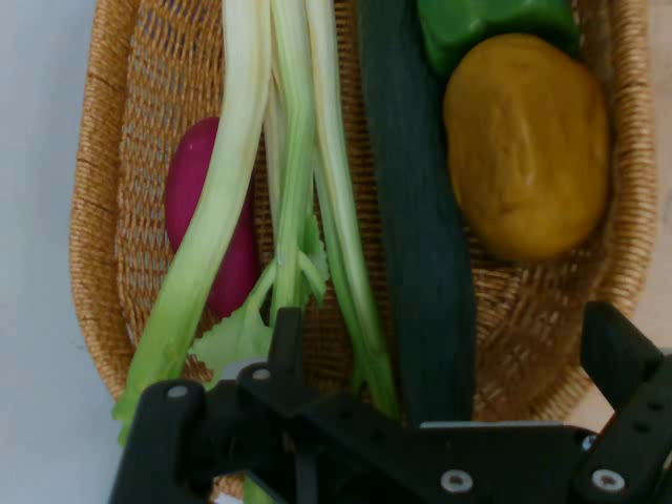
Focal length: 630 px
[request] Point to a dark cucumber. (Use "can't see it" if it's out of view.)
[reply] (414, 242)
[request] From this vantage point, how far off is the green pepper, in meters? Digits only. (Use "can't see it" if it's out of view.)
[reply] 0.267
[request] The yellow potato seen at (525, 142) further away than the point at (490, 456)? Yes or no? (Use "can't see it" if it's out of view.)
[reply] yes
